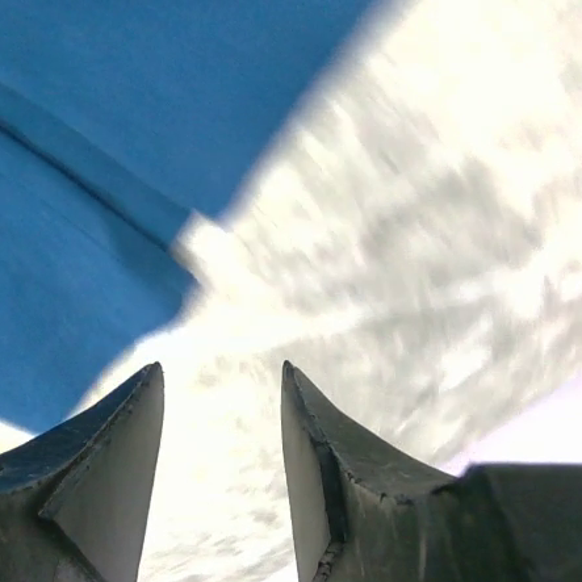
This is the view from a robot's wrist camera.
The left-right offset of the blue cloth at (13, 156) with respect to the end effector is 68 mm to the left.
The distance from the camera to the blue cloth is 167 mm.
